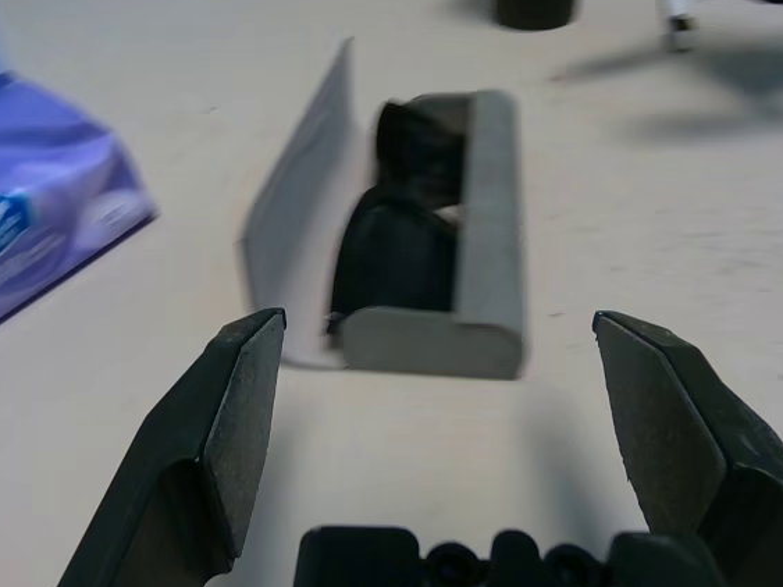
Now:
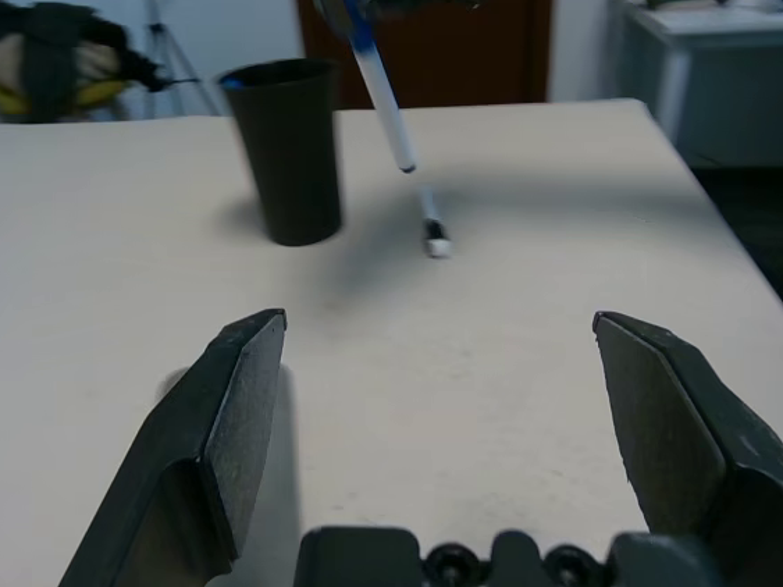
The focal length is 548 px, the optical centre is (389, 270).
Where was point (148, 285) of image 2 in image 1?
[378, 49]
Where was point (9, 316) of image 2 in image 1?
[260, 61]
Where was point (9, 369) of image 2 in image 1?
[263, 95]
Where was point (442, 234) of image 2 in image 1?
[688, 25]
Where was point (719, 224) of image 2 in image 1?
out of view
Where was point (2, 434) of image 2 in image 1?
[262, 135]
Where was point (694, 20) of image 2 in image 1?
out of view
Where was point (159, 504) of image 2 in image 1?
on the gripper
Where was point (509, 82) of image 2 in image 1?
out of view
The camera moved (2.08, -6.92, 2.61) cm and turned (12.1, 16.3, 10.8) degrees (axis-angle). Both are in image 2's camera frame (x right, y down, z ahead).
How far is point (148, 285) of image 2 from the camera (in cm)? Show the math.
In image 1: (378, 49)
Lens distortion: small
Corrected for the turn = (378, 49) rotated by (-12.1, -16.3, -10.8) degrees = (191, 187)
Shift in y = 187 - 285 = -98 px
Pixels from centre = 187 - 270 = -83 px
Depth = (focal length * move down - pixels from centre * move ahead) / shift = (548 * (-6.92) - (-83) * 2.61) / (-98) = (-3792.16 - (-216.63)) / (-98) = -3575.53 / (-98) = 36.5 cm
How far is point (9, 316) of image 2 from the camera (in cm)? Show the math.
In image 1: (260, 61)
Lens distortion: small
Corrected for the turn = (260, 61) rotated by (-12.1, -16.3, -10.8) degrees = (61, 213)
Shift in y = 213 - 316 = -103 px
Pixels from centre = 213 - 270 = -57 px
Depth = (focal length * move down - pixels from centre * move ahead) / shift = (548 * (-6.92) - (-57) * 2.61) / (-103) = (-3792.16 - (-148.77)) / (-103) = -3643.39 / (-103) = 35.4 cm
